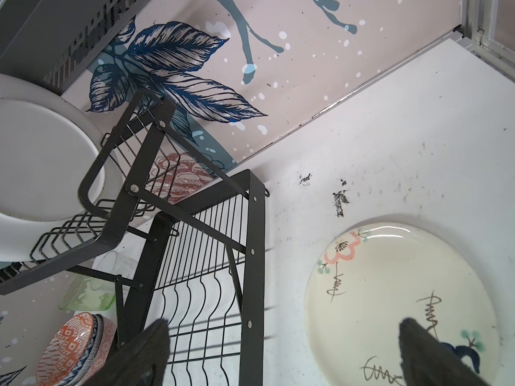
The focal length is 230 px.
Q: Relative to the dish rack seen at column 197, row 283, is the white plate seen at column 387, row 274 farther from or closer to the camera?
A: closer
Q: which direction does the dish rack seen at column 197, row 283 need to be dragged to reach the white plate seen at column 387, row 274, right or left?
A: right
